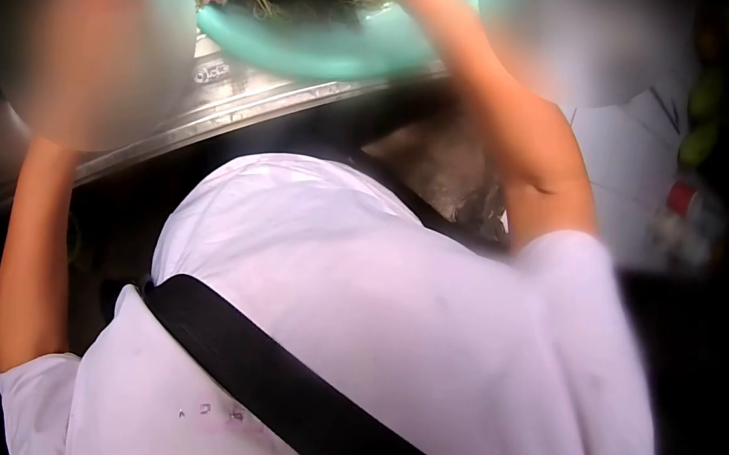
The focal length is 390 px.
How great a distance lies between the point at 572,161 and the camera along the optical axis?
0.872ft

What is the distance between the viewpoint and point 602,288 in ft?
0.67

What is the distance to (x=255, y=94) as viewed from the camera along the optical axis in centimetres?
36.4

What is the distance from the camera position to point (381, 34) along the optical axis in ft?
1.30

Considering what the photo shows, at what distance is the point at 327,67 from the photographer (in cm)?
36.5

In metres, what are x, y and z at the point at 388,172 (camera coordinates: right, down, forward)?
(0.057, -0.126, 0.895)

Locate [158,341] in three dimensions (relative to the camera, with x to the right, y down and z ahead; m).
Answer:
(-0.092, 0.052, 0.154)

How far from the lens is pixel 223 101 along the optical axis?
0.36 metres

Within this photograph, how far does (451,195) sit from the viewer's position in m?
0.66

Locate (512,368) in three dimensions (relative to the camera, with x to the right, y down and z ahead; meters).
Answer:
(0.068, 0.063, 0.159)

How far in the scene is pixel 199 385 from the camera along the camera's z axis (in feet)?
0.45

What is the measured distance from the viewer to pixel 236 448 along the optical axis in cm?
12.2
